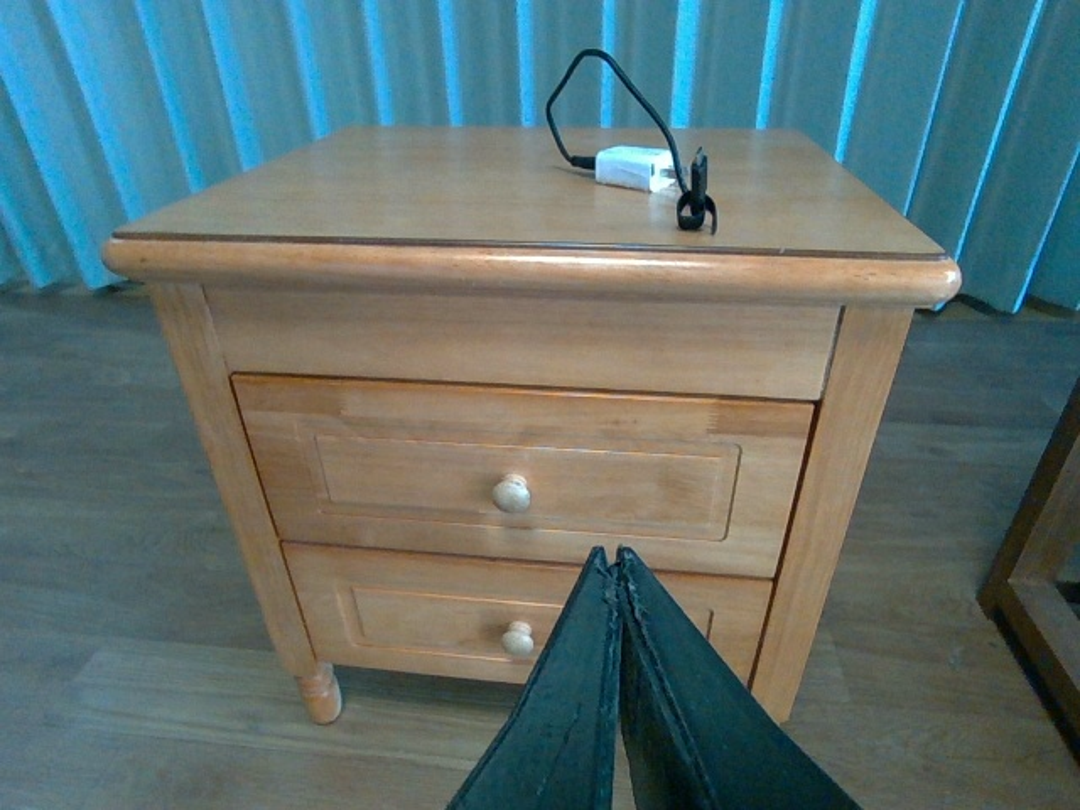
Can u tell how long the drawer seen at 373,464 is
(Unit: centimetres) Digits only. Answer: 36.7
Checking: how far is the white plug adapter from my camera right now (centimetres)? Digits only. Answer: 45.7
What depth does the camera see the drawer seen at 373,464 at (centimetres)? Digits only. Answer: 46.2
